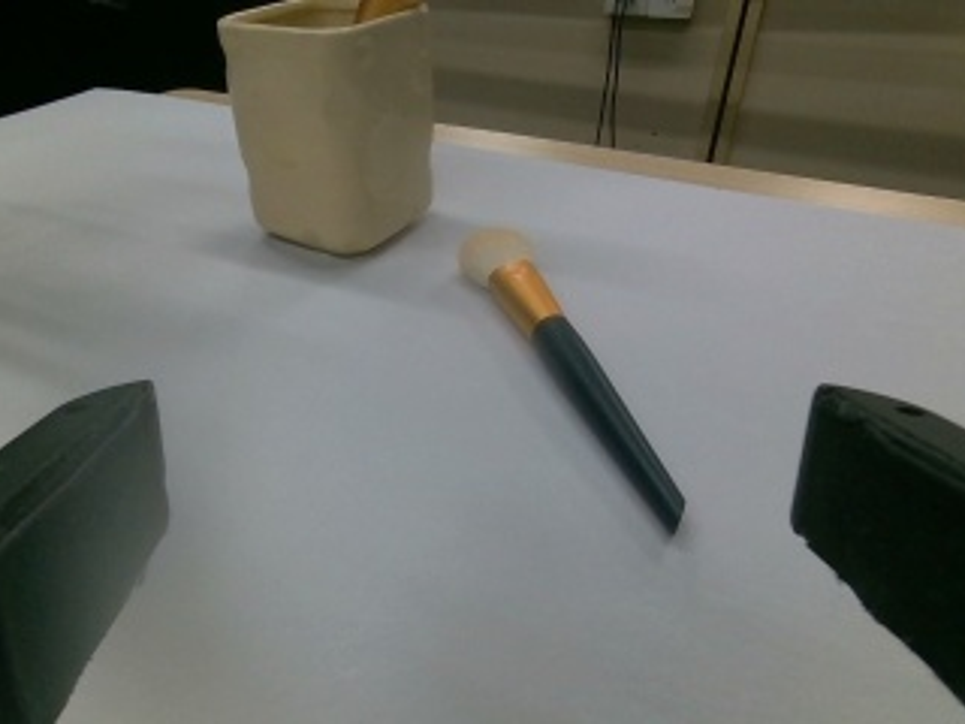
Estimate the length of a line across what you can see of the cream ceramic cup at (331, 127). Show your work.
Actual size ≈ 9.8 cm
Opposite edges: (238, 134), (433, 120)
Size in pixels = √((433 - 238)² + (134 - 120)²) = 196 px
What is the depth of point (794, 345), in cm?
26.5
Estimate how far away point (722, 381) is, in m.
0.248
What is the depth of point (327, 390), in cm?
25.3
